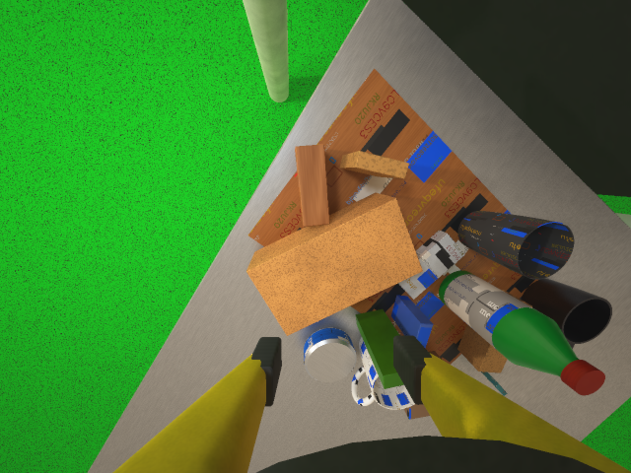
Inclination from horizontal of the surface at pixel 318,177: 0 deg
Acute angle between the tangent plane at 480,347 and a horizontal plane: 90 deg
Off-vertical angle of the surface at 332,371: 90 deg
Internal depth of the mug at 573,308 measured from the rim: 66 mm
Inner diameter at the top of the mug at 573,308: 75 mm
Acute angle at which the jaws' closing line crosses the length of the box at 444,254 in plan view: 44 deg
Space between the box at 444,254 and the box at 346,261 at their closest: 18 mm
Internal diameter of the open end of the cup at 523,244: 68 mm
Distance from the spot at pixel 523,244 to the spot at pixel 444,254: 101 mm
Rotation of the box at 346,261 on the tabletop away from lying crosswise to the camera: 26 deg
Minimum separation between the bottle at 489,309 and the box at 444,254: 27 mm
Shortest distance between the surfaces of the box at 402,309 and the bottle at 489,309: 56 mm
